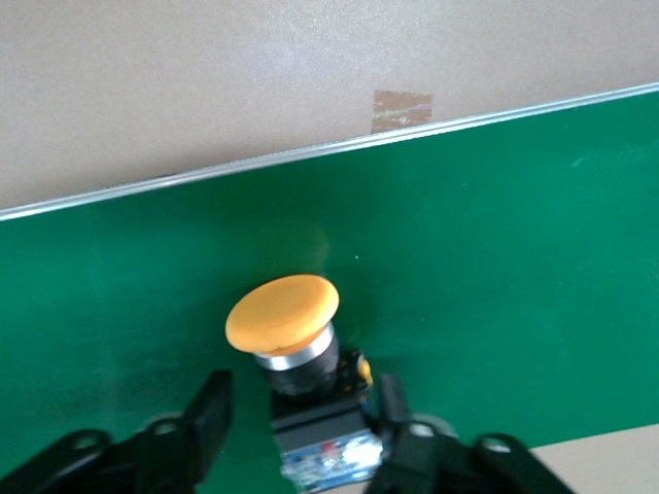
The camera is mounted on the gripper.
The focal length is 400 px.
I'm curious how long the yellow-capped button is.
approx. 4.0 cm
So how far away from us is the yellow-capped button in this picture?
approx. 13.2 cm
